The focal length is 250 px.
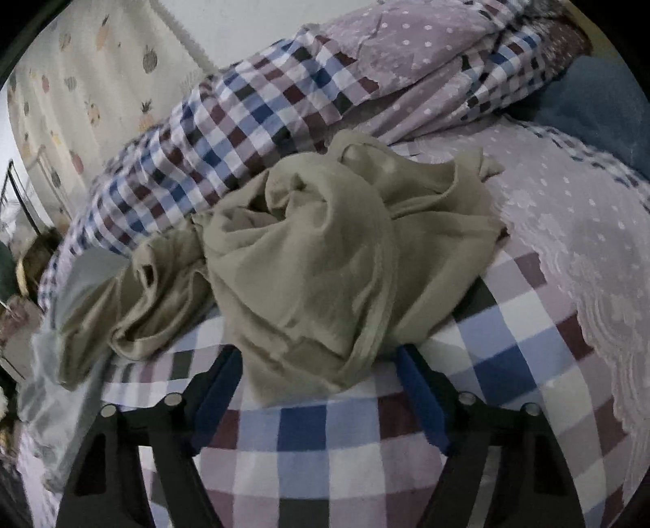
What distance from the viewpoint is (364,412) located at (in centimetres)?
11.5

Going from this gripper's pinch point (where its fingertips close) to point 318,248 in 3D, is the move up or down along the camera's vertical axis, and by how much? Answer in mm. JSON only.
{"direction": "up", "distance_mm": 50}

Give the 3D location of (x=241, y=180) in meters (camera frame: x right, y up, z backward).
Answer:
(-0.115, 0.141, -0.324)

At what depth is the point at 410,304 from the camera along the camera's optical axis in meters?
0.128

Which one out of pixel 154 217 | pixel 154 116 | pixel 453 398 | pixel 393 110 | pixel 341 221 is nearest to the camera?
pixel 453 398

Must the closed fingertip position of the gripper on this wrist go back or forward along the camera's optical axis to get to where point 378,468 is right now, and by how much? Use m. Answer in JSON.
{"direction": "back", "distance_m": 0.040}

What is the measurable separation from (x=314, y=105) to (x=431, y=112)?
152mm

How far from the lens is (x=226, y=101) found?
26.7 cm

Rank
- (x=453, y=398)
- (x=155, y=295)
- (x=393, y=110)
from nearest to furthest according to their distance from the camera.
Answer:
(x=453, y=398) → (x=155, y=295) → (x=393, y=110)

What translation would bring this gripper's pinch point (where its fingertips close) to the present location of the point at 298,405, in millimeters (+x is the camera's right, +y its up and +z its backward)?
(-15, -36, -1)

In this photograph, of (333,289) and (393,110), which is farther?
(393,110)

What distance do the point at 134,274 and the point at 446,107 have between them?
0.400 m

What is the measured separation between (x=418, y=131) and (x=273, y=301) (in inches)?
11.44

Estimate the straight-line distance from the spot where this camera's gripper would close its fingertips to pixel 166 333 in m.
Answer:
0.138

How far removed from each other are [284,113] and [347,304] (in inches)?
11.25

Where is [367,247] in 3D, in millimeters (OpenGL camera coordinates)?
(21, 15, -116)

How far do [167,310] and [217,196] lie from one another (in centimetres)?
21.5

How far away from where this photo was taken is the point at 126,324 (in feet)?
0.547

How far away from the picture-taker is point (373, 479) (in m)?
0.086

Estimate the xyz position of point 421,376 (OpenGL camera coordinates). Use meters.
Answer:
(0.040, -0.039, -0.089)

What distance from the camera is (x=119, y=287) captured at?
0.173m

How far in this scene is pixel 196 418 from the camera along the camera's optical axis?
0.214 ft

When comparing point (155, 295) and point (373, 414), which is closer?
point (373, 414)

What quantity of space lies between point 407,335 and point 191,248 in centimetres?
18.3

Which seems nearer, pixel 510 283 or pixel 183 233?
pixel 510 283

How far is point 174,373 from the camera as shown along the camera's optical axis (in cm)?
16.0

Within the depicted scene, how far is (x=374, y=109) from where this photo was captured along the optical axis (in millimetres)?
265
